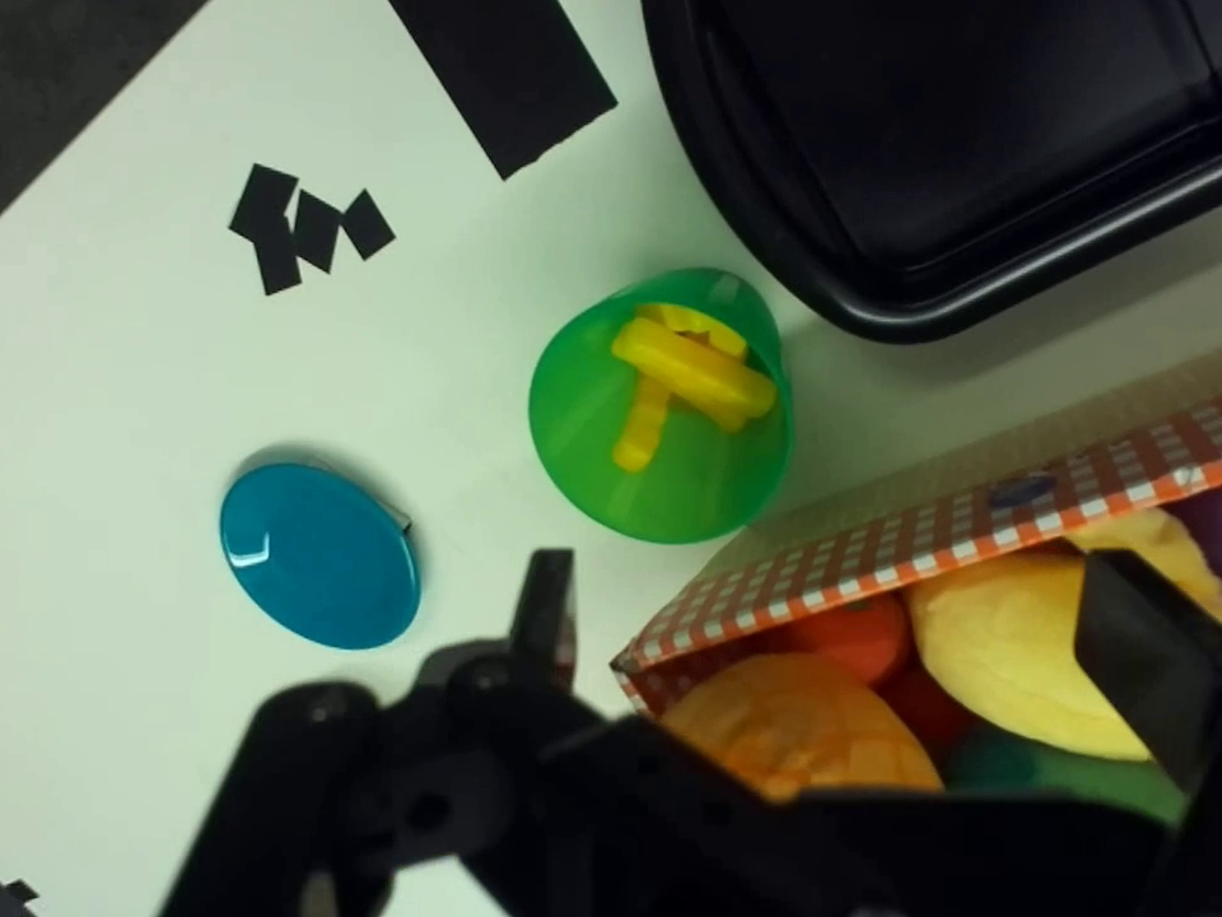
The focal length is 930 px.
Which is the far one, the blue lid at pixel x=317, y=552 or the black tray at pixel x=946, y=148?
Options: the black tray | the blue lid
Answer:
the blue lid
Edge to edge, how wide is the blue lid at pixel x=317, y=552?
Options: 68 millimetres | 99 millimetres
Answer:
99 millimetres
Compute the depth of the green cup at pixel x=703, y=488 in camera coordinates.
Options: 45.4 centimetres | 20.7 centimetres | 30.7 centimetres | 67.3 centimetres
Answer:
30.7 centimetres
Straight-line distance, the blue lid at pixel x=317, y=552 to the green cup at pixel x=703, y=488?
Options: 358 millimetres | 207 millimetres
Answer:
207 millimetres
